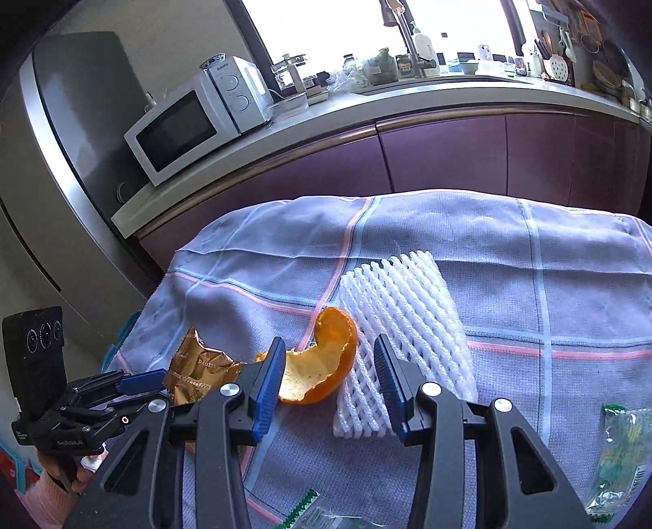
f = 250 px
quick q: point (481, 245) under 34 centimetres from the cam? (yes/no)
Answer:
Yes
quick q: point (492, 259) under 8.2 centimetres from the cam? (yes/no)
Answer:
No
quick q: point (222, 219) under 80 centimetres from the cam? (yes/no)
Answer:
Yes
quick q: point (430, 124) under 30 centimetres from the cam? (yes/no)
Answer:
No
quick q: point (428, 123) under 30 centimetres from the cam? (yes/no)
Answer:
No
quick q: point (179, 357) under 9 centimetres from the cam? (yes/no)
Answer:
No
